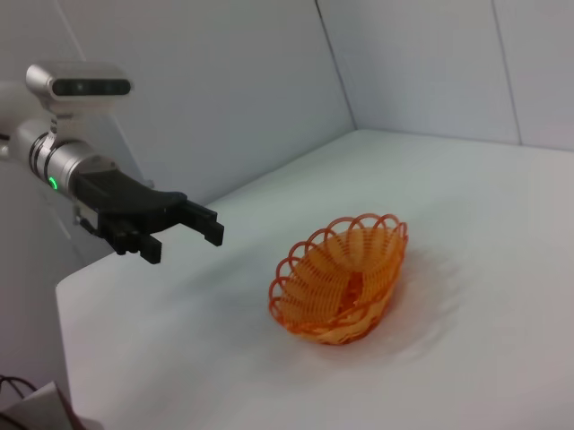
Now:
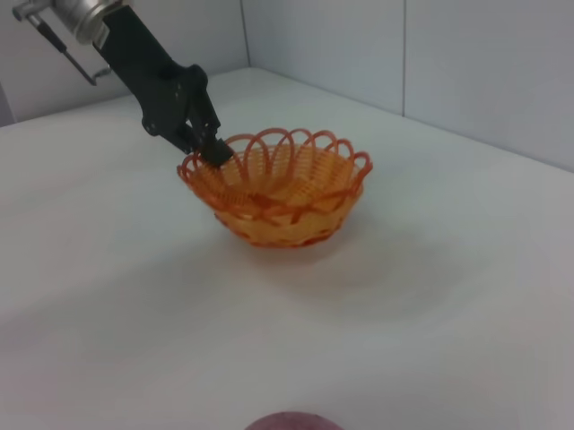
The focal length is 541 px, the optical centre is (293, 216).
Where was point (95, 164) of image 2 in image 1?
[244, 248]
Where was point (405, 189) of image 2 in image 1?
[544, 218]
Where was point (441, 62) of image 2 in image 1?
[550, 88]
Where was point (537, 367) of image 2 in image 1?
out of view
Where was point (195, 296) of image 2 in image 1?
[365, 353]
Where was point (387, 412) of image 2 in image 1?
out of view
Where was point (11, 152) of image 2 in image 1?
[172, 251]
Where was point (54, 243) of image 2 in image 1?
[229, 324]
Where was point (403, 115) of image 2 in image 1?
[521, 144]
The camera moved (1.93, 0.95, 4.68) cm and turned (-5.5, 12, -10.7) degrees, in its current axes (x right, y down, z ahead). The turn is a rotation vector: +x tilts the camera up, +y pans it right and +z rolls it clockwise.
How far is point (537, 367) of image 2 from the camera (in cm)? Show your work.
In image 1: out of view, so can't triangulate
Depth by eye ≈ 30.5 cm
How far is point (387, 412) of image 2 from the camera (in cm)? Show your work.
In image 1: out of view, so can't triangulate
Depth by eye ≈ 28.6 cm
